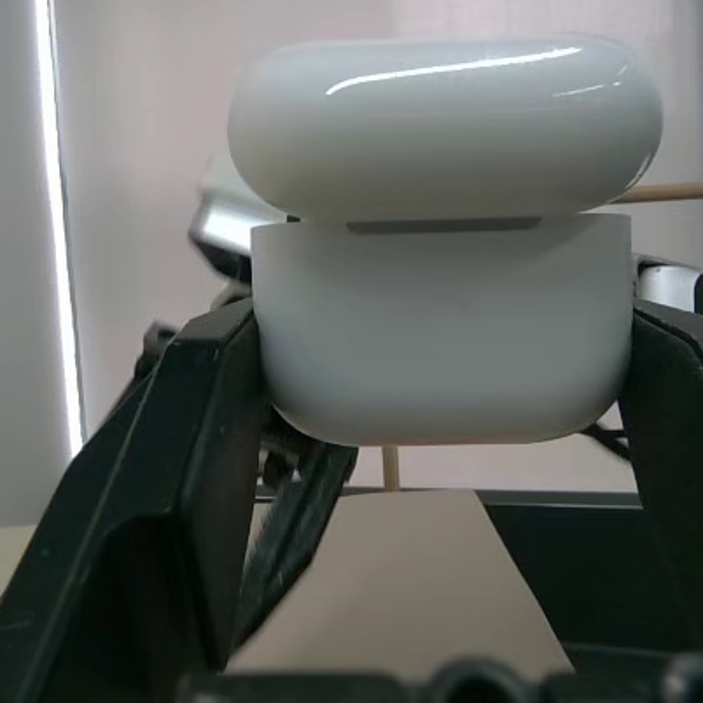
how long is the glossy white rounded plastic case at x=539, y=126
4.8 cm
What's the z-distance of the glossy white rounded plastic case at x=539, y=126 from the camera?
7.3 cm
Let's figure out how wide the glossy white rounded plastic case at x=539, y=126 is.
2.0 cm
